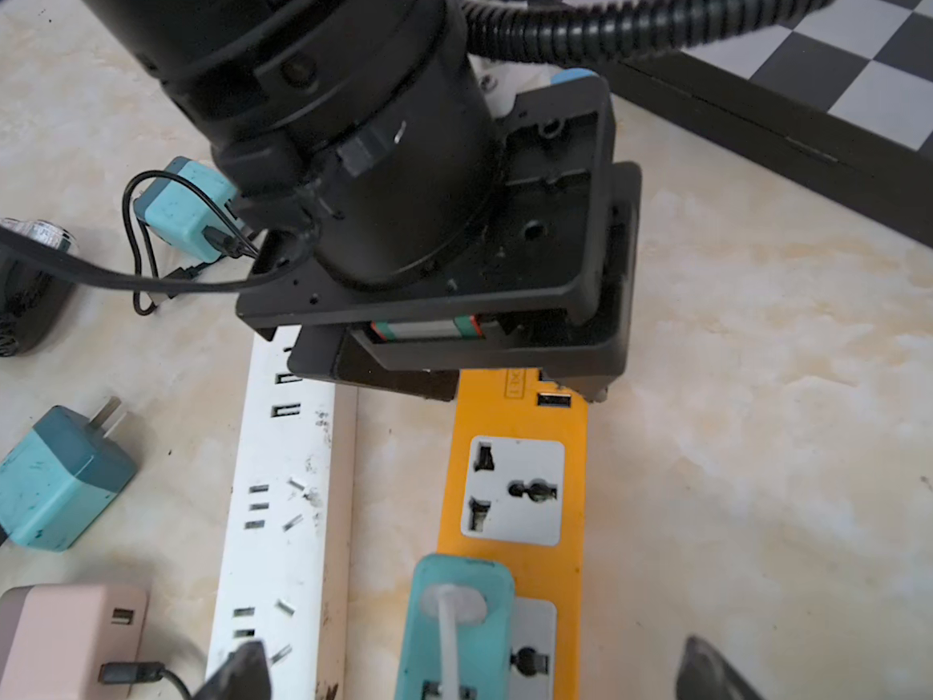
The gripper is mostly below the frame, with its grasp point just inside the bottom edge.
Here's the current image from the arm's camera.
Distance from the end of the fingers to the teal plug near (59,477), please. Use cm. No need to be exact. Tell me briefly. About 22 cm.
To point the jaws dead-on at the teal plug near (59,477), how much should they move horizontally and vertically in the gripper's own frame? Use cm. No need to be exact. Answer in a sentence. The gripper should go 17 cm left and 5 cm down.
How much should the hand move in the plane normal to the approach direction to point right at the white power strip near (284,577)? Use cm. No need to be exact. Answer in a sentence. Shift 7 cm left and 6 cm down.
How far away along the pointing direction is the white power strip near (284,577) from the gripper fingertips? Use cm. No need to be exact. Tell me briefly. Still 8 cm.
